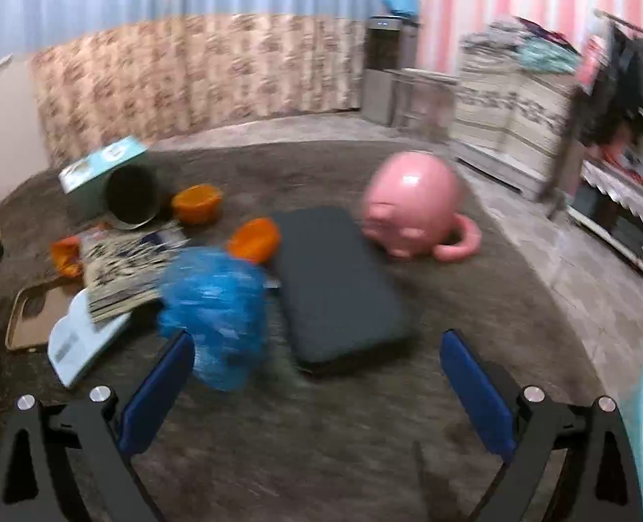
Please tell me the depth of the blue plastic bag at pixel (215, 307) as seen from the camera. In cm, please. 14.0cm
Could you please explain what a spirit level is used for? A spirit level is used to check whether a surface is perfectly horizontal or vertical.
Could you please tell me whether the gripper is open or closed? The gripper is open.
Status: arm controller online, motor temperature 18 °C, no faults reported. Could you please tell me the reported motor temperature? 18 °C
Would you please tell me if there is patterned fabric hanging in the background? Yes, patterned fabric is hanging in the background.
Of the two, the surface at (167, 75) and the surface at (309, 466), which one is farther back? The surface at (167, 75)
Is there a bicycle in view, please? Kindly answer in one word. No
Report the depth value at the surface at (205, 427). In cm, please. 13.3cm
